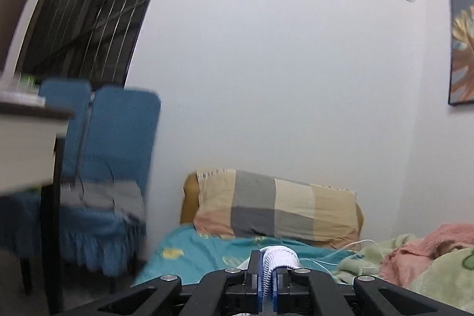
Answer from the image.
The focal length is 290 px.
**Question:** Which of the pillow at (x=239, y=203) and the black table leg at (x=49, y=199) is at the greater distance from the camera?
**Answer:** the pillow

**Question:** What is the maximum extent of the pillow at (x=239, y=203)? (in inches) Roughly is fine.
**Answer:** about 29 in

